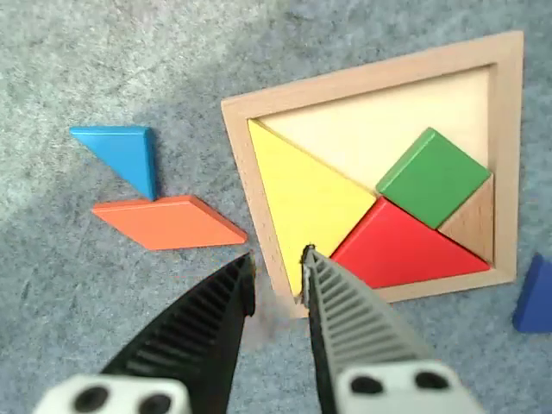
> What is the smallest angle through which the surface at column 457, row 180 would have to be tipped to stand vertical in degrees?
89°
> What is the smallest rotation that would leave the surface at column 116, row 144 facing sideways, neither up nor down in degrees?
88°
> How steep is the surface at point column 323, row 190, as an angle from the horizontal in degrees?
1°
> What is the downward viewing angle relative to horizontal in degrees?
66°
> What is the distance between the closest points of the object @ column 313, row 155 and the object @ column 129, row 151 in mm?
33 millimetres
